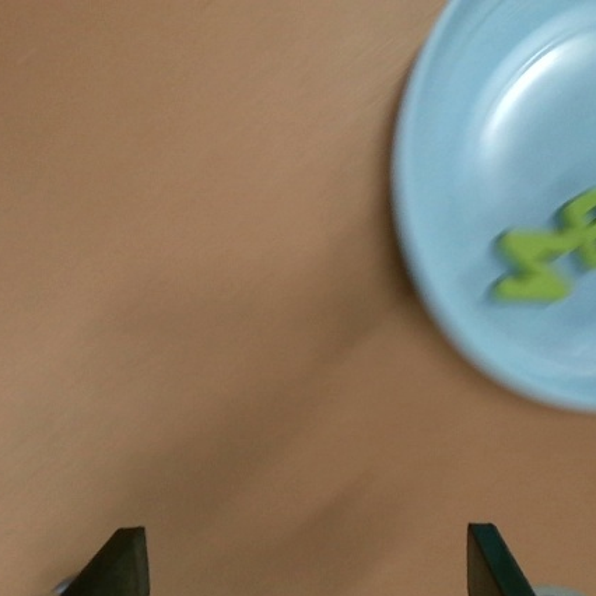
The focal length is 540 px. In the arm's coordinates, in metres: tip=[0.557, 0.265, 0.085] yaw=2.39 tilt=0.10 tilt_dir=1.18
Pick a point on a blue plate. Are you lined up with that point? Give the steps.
Blue plate: pixel (540, 101)
Going straight down, the gripper lands at: (310, 426)
Error right in the image ~ 0.097 m
Error up in the image ~ 0.140 m
Image right, in the arm's axes = (cos(yaw), sin(yaw)) = (cos(2.39), sin(2.39)) = (-0.731, 0.683)
Image up, in the arm's axes = (-sin(yaw), cos(yaw)) = (-0.683, -0.731)
Move = error right * image right + error up * image up = 0.097 * (-0.731, 0.683) + 0.140 * (-0.683, -0.731) = (-0.167, -0.036) m
New position = tip + move = (0.557, 0.265) + (-0.167, -0.036) = (0.390, 0.229) m
Distance to move = sqrt((-0.167)**2 + (-0.036)**2) = 0.171 m
Lined up (within 0.02 m)? 0.171 >= 0.02, so no
